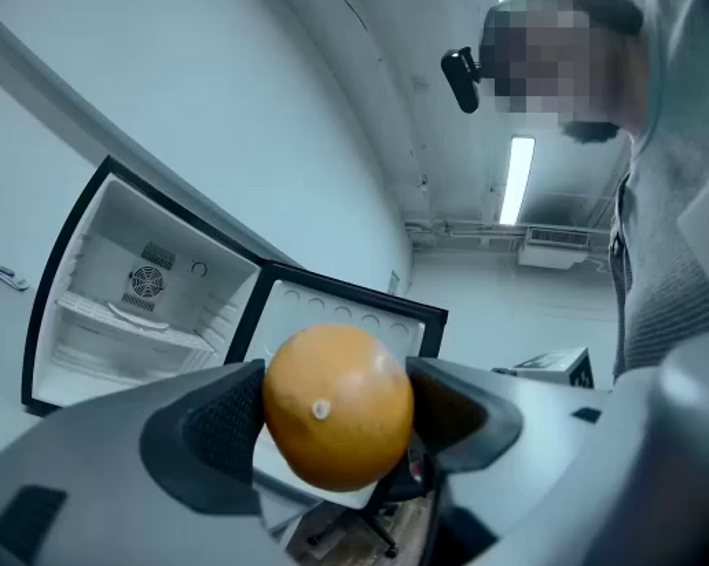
1. Is it the point at (210, 113) or the orange located at (338, 404) that's closer to the camera?
orange located at (338, 404)
2. Find the depth of the point at (522, 180). I need it in cm. Leave out the unit.
151
3. distance camera the point at (271, 224)
I need it in cm. Leave out the unit.
115
4. Estimate how far from the lens the point at (190, 368) is. I need it in cm. Leave out the unit.
46
5. Quick one: depth of the point at (327, 342) (cm)? Leave out the unit.
8
6. Is it the case that the point at (243, 419) lies farther from the camera than the point at (462, 307)?
no
